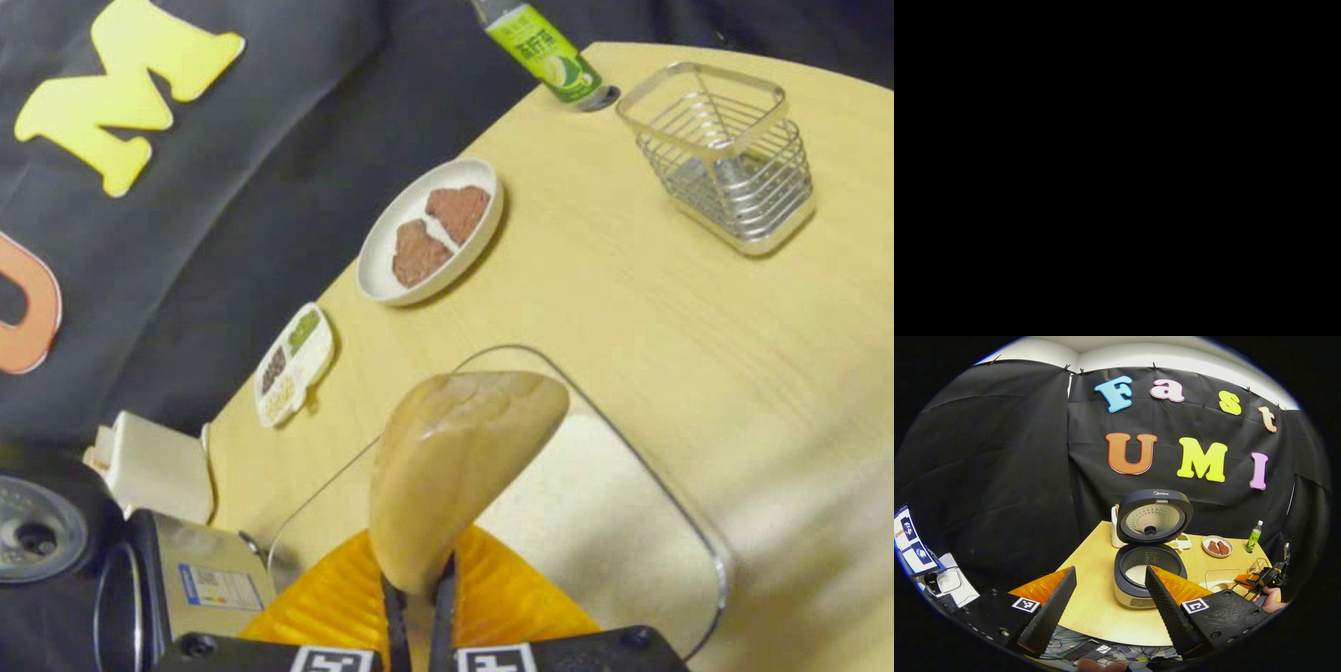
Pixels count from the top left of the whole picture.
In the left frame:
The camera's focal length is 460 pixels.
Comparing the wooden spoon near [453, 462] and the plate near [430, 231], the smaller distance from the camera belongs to the wooden spoon.
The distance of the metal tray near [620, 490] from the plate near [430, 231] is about 37.9 cm.
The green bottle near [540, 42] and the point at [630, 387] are 37.6 cm apart.
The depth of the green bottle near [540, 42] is 35.4 cm.
